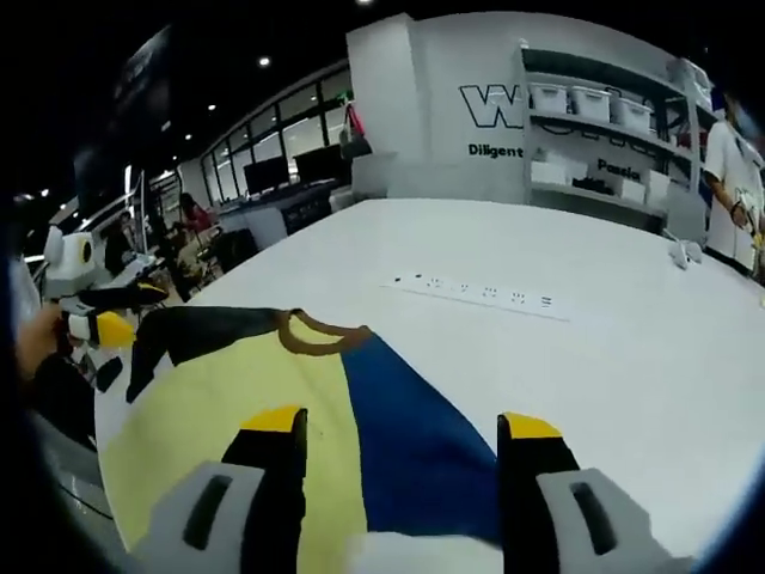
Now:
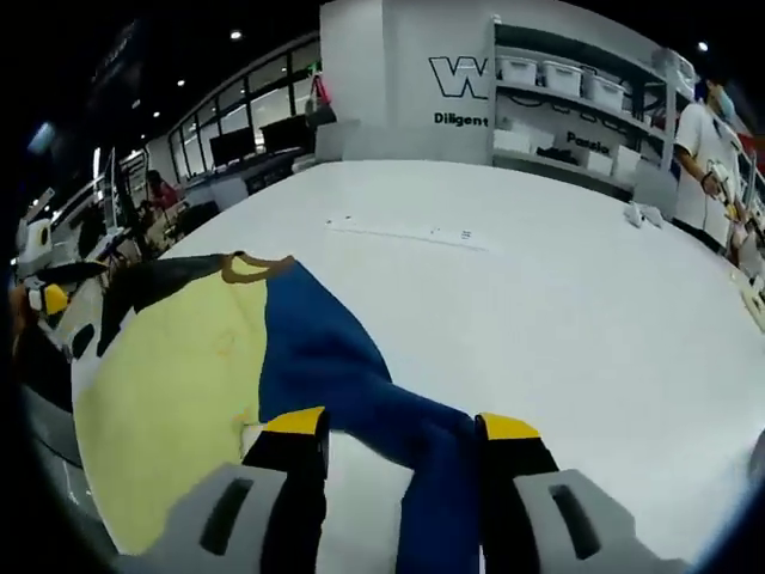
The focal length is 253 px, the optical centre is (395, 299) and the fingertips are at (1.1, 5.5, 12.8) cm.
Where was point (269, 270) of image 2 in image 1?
[342, 342]
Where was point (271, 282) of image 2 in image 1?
[348, 359]
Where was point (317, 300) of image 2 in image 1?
[412, 390]
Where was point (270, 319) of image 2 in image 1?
[358, 411]
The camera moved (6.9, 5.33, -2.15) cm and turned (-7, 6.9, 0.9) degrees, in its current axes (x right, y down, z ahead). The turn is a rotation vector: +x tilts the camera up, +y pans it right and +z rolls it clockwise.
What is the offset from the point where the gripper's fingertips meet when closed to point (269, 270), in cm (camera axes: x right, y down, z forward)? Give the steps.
Same point in image 1: (342, 342)
Lens distortion: too large to triangulate
Depth: about 29.6 cm
Right of the camera: about -16.3 cm
Down from the camera: about -3.6 cm
From the fingertips = (right, down, depth) - fingertips = (-16.3, -3.6, 29.6) - (1.1, 5.5, 12.8) = (-17.4, -9.1, 16.8) cm
Between the fingers? no
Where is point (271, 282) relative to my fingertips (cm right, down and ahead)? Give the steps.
Same point in image 1: (348, 359)
Lens distortion: too large to triangulate
Depth: about 27.7 cm
Right of the camera: about -14.8 cm
Down from the camera: about -1.9 cm
From the fingertips = (right, down, depth) - fingertips = (-14.8, -1.9, 27.7) - (1.1, 5.5, 12.8) = (-15.9, -7.4, 14.9) cm
Between the fingers? no
